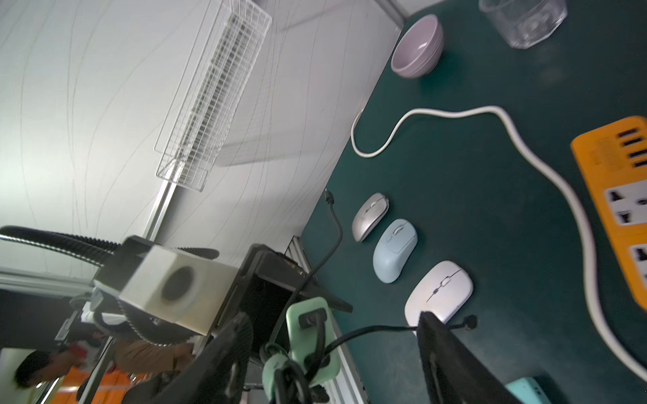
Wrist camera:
In this image, the depth of pixel (547, 100) is roughly 0.304 m.
In this image, the depth of pixel (530, 218) is roughly 0.275 m.
In this image, the depth of pixel (513, 109) is roughly 0.336 m.
In this image, the depth of pixel (250, 59) is roughly 0.564 m.
In this image, the depth of pixel (491, 144) is roughly 0.345 m.
In this image, the depth of pixel (496, 174) is roughly 0.324 m.
In this image, the depth of pixel (390, 283) is roughly 0.405 m.
Measured in 3D, the distance from pixel (513, 109) to pixel (547, 100) is 0.038 m.
